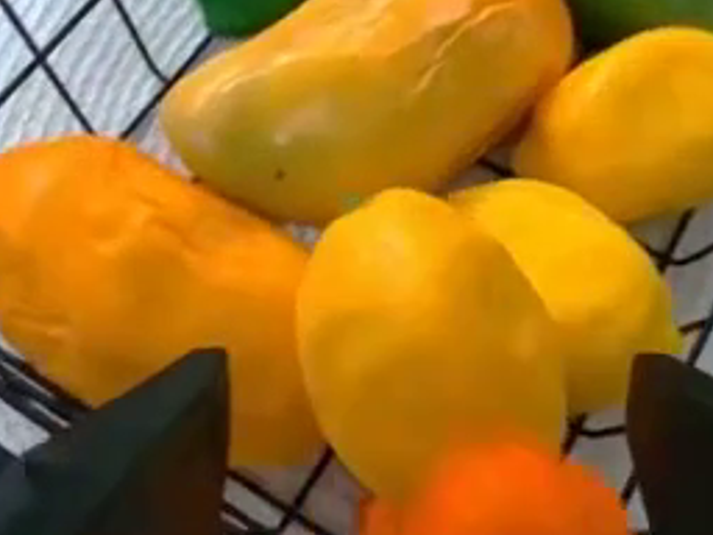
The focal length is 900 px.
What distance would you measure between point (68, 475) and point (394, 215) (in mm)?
112

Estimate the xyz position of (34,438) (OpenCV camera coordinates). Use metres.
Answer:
(-0.082, 0.043, 0.231)

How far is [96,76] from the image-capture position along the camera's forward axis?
0.27 m

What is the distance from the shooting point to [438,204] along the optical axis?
7.13 inches

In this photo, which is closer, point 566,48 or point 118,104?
point 566,48

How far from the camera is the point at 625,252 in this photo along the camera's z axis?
19.8 cm

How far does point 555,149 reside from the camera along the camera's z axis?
0.713 feet

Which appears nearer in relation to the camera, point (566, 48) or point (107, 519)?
point (107, 519)

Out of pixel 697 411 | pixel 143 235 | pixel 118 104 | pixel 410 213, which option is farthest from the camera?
pixel 118 104

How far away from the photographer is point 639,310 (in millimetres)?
194

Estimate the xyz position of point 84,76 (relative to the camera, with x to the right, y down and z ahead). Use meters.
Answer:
(-0.083, -0.058, 0.274)

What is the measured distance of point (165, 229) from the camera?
0.20 meters

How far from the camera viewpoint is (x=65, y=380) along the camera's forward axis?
7.96 inches

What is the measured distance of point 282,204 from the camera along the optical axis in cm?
20.9

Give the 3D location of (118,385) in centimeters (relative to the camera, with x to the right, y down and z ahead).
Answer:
(-5.2, 2.6, 19.8)

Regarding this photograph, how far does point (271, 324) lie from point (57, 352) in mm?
47

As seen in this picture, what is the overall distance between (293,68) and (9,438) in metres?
0.12

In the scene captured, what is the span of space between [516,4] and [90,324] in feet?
0.41

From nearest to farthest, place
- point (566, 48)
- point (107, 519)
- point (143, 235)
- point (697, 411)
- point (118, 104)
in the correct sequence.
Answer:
point (107, 519), point (697, 411), point (143, 235), point (566, 48), point (118, 104)

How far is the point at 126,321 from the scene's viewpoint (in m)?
0.20

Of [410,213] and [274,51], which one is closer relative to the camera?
[410,213]

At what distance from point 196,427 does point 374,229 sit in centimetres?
9.4

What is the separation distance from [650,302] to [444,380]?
0.06m
